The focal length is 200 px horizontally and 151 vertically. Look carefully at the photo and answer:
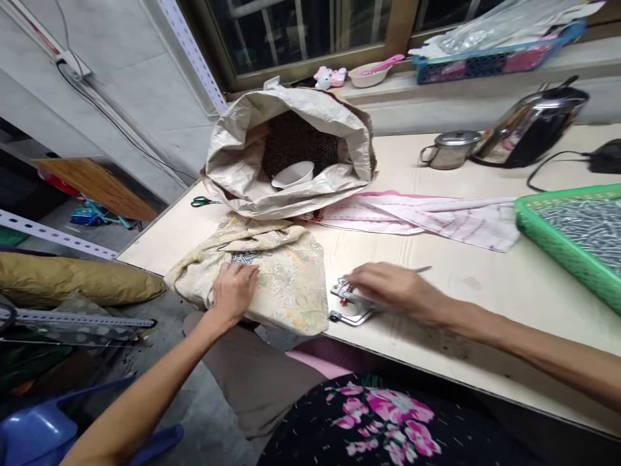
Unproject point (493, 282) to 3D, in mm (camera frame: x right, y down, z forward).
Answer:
(288, 107, 404)

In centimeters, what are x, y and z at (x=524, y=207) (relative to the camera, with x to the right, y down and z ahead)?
(35.6, -5.9, 43.6)

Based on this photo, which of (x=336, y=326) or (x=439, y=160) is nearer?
(x=336, y=326)

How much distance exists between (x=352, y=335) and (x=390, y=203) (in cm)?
35.6

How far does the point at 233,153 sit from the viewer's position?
1.447 ft

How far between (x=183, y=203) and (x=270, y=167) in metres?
0.337

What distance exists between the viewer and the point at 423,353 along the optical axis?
33.6cm

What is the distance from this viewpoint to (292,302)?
38.8 centimetres

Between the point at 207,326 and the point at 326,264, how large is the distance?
26.4 centimetres

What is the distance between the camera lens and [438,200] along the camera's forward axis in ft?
1.604

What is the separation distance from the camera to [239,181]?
431mm

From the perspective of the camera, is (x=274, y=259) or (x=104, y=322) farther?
(x=104, y=322)

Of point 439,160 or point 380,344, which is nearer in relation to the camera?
point 380,344

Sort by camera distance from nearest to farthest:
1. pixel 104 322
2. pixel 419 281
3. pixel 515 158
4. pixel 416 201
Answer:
1. pixel 419 281
2. pixel 416 201
3. pixel 515 158
4. pixel 104 322

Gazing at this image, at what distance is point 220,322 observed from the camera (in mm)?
284

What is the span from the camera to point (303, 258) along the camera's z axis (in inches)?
17.35

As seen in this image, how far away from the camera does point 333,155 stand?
0.604m

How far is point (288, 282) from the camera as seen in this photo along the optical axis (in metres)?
0.414

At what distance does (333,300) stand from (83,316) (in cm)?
110.2

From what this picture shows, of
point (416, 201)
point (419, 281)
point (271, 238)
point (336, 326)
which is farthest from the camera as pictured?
point (416, 201)

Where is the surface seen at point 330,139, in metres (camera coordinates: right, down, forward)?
(0.050, -0.359, 0.608)

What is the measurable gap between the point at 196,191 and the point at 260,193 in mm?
330

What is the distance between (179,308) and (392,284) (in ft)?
4.422
